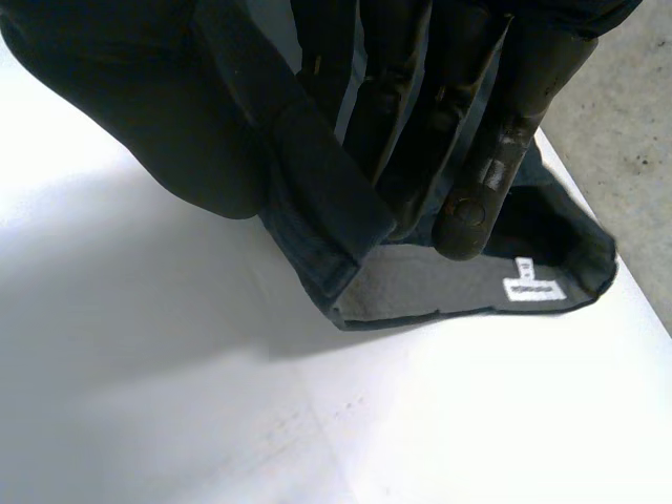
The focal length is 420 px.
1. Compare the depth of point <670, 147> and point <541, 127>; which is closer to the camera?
Point <670, 147>.
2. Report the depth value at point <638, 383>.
44.2 centimeters.
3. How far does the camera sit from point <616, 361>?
44.1 centimeters.
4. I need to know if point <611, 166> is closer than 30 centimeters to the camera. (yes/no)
No.
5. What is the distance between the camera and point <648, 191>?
51.7 centimeters.
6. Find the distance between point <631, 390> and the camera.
43.2 centimeters.
